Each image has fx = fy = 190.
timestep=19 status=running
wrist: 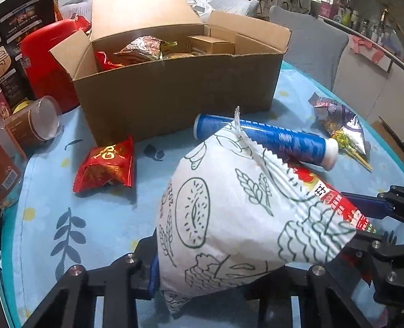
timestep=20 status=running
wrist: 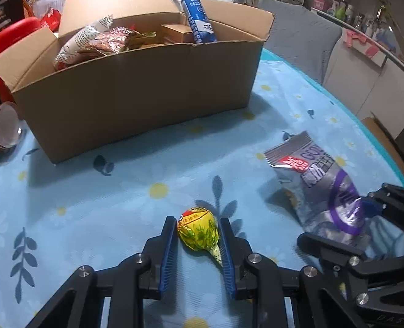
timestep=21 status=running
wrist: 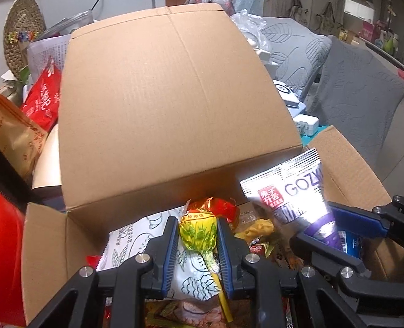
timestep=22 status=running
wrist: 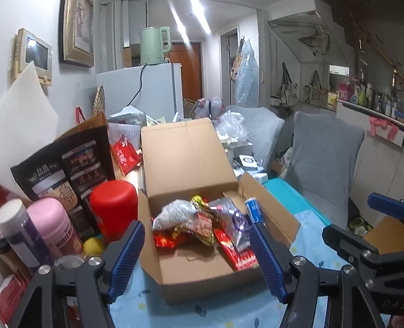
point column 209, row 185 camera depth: 462 millimeters
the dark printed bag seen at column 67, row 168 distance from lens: 327 millimeters
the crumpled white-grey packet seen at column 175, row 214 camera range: 375 millimeters
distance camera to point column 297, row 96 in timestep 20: 263 millimeters
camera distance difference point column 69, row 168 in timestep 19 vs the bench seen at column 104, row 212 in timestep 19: 26 millimeters
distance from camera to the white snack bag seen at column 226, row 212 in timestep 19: 58 millimeters
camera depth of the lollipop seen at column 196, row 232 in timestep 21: 102 millimeters
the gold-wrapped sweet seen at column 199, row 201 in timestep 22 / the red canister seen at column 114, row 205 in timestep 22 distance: 197 millimeters
